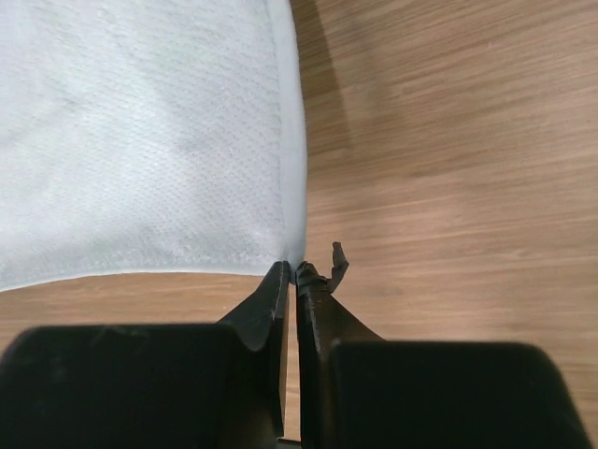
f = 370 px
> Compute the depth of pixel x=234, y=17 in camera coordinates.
Estimated at 168 millimeters.
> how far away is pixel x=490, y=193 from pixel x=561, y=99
Looks like 46 millimeters.
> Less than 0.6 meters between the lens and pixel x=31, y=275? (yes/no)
yes
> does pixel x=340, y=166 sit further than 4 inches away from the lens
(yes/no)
yes
